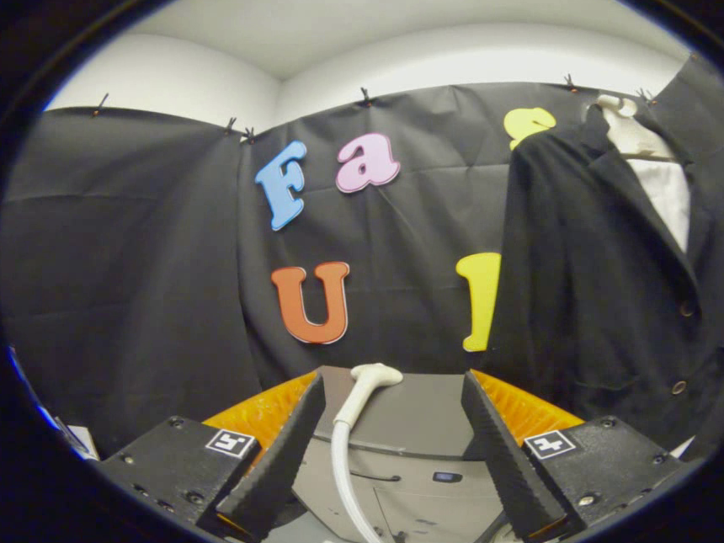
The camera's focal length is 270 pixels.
How far off is the dark jacket located at <593, 300> from whoever took this picture?
[1] 21.3 centimeters
[2] 14.6 centimeters
[1] 21.3 centimeters
For the log: distance between point <577, 292> and the dark jacket located at <593, 300>?
[1] 3.4 centimeters
[2] 2.4 centimeters
[2] 2.4 centimeters
Am I right that point <577, 292> is closer to the camera than point <445, 244>, or not?
[1] Yes
[2] No
[1] Yes
From where the camera stands, is point <262, 120> or point <421, 269> closer?
[1] point <262, 120>
[2] point <421, 269>
[2] point <421, 269>
distance from camera to point <420, 284>?
[1] 35.2 centimeters
[2] 51.6 centimeters
[3] 110.8 centimeters
[4] 75.6 centimeters
[4] 75.6 centimeters
Kindly provide the distance between point <421, 269> and point <530, 115>.
[1] 68.6 centimeters
[2] 47.9 centimeters
[1] 68.6 centimeters
